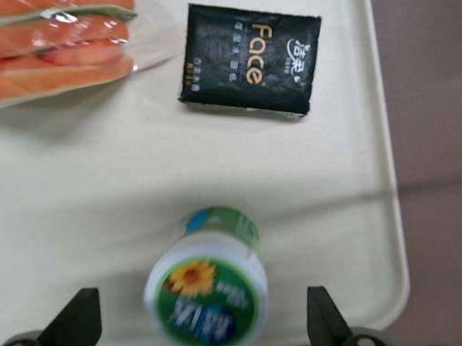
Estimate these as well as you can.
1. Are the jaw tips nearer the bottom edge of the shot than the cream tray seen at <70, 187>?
yes
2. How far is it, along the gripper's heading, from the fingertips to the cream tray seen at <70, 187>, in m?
0.084
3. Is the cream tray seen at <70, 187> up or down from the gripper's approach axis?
up
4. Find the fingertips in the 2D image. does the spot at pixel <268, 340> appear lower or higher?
lower
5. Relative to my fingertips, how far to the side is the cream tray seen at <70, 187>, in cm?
left 9.7
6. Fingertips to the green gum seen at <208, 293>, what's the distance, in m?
0.005
